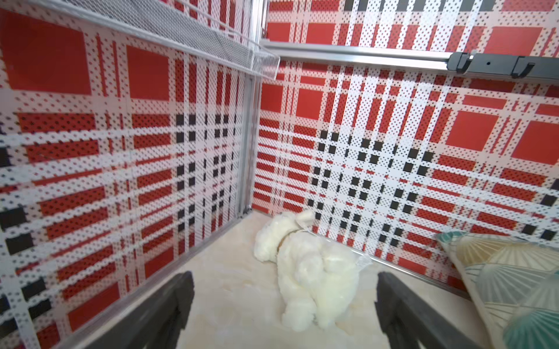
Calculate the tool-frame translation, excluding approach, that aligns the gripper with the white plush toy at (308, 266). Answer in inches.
right: 1.6 inches, down: 6.7 inches
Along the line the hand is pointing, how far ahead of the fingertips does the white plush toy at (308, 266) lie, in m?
0.147 meters
